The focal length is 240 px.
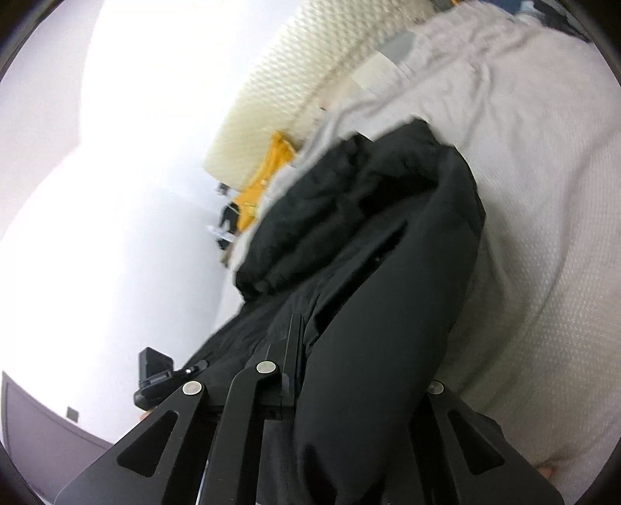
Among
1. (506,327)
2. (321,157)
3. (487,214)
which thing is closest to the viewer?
(506,327)

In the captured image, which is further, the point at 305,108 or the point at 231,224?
the point at 231,224

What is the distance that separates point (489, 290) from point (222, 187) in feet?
6.255

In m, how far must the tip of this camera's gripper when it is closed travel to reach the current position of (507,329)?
0.185

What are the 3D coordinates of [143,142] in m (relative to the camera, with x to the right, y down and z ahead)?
(-1.354, -0.937, 1.397)

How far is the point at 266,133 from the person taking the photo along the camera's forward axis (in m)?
1.264

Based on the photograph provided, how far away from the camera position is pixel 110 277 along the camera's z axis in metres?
1.214

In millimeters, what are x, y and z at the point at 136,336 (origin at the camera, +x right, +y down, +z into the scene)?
(-1154, 524, 1196)

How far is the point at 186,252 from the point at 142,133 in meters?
1.069

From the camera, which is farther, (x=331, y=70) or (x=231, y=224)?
(x=231, y=224)

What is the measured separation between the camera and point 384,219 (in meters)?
0.326

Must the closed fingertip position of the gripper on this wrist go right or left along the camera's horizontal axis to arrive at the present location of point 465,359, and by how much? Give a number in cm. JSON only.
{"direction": "right", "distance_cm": 15.0}

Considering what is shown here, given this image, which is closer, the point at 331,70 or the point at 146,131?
the point at 331,70

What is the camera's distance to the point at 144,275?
55.13 inches

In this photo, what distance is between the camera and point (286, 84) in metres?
1.018

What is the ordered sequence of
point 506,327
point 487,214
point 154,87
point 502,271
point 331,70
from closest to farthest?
point 506,327
point 502,271
point 487,214
point 331,70
point 154,87

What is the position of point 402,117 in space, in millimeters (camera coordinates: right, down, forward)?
(227, -344, 472)

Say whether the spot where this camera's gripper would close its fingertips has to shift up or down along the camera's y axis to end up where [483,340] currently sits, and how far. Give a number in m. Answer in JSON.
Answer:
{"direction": "down", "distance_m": 0.043}

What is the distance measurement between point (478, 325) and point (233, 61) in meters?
1.543

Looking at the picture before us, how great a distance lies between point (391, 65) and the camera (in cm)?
60.1

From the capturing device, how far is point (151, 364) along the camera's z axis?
14.21 inches

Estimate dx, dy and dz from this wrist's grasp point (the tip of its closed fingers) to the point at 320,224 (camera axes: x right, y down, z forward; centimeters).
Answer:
(1.5, -9.0, 25.4)

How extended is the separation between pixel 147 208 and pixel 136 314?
0.891 meters

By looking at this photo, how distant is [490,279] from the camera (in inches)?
7.48

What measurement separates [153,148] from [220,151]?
68.9 centimetres

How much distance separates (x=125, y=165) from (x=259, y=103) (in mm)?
1488

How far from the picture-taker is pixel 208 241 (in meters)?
1.861
